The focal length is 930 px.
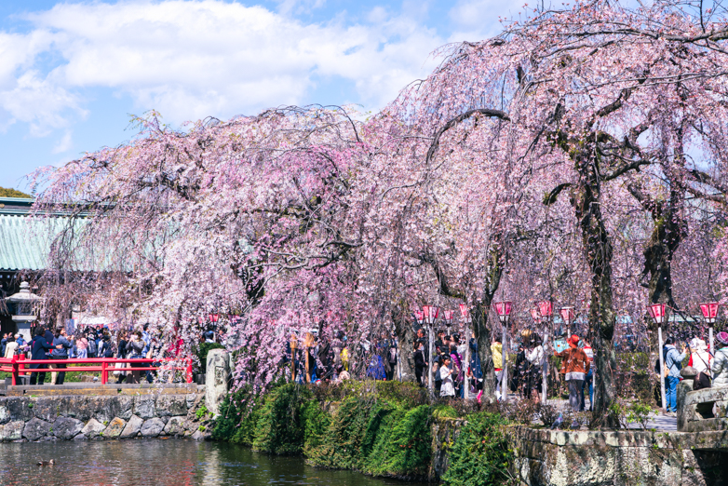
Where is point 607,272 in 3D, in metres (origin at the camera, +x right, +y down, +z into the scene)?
(3.89, 0.47, 14.76)

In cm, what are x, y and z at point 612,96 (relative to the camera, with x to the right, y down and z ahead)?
(385, -228, 1438)

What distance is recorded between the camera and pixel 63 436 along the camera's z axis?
1048 inches

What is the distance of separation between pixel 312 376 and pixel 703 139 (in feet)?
41.0

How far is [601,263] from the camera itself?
14.7 meters

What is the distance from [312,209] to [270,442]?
6392 mm

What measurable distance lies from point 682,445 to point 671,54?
247 inches

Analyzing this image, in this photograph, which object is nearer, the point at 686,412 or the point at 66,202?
the point at 686,412

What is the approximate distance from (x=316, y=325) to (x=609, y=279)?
7605 mm

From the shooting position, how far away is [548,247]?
16.5m

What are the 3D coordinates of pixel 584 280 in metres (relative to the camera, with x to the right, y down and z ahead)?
(3.84, 0.66, 16.12)

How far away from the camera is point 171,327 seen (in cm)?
2268

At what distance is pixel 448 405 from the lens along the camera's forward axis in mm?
17656

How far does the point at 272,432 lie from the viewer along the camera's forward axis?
75.5 ft

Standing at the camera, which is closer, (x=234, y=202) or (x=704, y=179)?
(x=704, y=179)

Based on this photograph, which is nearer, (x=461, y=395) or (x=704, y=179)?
(x=704, y=179)

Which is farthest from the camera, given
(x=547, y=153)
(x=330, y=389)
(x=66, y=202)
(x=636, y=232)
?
(x=66, y=202)

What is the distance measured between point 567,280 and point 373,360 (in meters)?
4.53

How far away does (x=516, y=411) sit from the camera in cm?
1601

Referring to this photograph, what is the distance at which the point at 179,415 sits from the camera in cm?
2742

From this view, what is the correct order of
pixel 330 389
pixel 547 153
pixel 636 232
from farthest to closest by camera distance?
pixel 330 389 → pixel 636 232 → pixel 547 153

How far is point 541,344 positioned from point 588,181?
5956mm

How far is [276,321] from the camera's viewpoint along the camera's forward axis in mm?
20842
